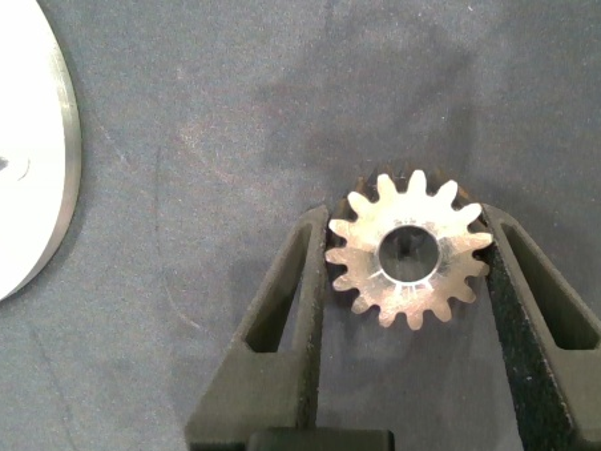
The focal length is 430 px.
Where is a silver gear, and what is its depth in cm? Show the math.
Position in the image: (411, 208)
Edge pixels: (402, 312), (416, 170)
Size in the image = √((416 − 402)² + (312 − 170)²) = 143 px
Actual size ≈ 3.8 cm
Depth = focal length × actual size ÷ size in the image = 430 × 3.8 ÷ 143 = 11.4 cm
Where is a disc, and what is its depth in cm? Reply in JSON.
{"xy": [5, 135], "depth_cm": 11.7}
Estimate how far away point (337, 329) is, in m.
0.140
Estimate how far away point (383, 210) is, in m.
0.111
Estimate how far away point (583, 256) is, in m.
0.130
